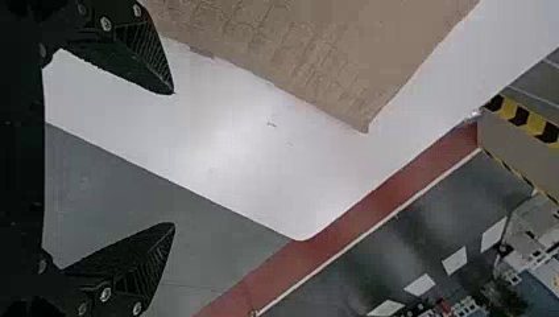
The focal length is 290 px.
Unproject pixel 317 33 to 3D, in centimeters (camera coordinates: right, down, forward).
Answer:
(3.6, -13.5, 31.2)

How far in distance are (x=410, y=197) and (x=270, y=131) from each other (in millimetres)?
2835

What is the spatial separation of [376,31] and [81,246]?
1.729 metres

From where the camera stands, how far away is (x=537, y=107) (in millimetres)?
1840

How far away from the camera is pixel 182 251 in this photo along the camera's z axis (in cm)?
183.1

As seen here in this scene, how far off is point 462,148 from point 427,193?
61.2cm

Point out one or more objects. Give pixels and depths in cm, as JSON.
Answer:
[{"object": "towel", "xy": [317, 60], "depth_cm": 33.3}]

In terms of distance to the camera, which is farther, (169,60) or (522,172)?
(522,172)

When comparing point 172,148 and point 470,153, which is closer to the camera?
point 172,148

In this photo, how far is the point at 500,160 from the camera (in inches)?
99.25

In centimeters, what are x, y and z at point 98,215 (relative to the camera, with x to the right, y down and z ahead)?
(-90.6, 28.6, 138.6)

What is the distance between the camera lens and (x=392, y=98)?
43.9 cm

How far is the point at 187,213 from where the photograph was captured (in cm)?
162.6

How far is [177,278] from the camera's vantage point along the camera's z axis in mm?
2006

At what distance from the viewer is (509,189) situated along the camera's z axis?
4369mm

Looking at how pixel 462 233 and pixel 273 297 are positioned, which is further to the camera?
pixel 462 233

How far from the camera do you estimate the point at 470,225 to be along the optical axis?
4.791m

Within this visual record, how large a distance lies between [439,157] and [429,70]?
241.9 centimetres
